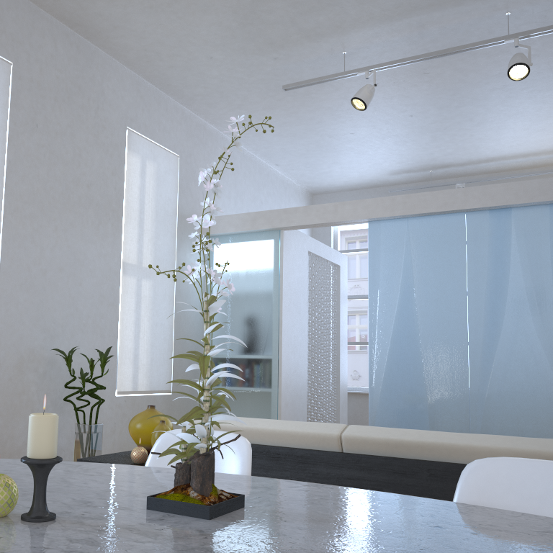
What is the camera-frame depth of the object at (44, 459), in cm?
91.9
